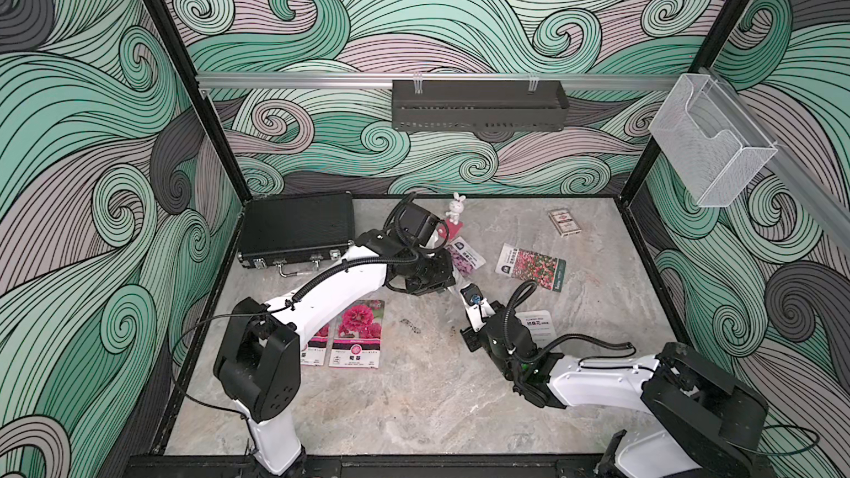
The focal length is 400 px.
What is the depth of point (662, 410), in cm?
45.2
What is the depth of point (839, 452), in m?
0.65
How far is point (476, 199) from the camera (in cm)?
123.7
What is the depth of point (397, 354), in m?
0.92
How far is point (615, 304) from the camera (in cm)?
100.4
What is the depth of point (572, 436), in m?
0.81
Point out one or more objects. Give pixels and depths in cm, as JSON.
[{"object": "small seed packet", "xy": [565, 224], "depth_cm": 114.5}]
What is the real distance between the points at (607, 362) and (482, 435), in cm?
35.6
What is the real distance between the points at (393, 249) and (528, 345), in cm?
27.5
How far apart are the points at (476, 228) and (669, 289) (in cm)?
53.8
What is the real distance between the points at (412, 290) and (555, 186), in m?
0.70
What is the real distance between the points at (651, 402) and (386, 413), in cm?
53.5
